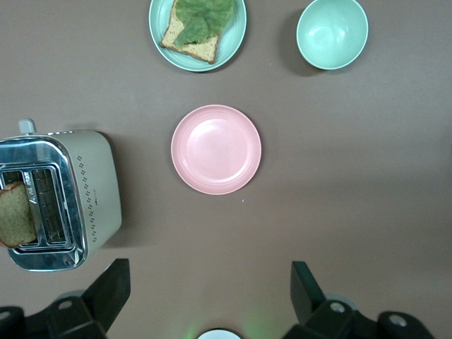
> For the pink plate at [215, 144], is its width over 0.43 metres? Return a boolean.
False
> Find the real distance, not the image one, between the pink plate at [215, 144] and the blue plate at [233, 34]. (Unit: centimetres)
23.1 centimetres.
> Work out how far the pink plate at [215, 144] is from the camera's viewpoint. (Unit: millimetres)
620 millimetres.
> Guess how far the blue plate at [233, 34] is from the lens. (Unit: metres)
0.561 metres.
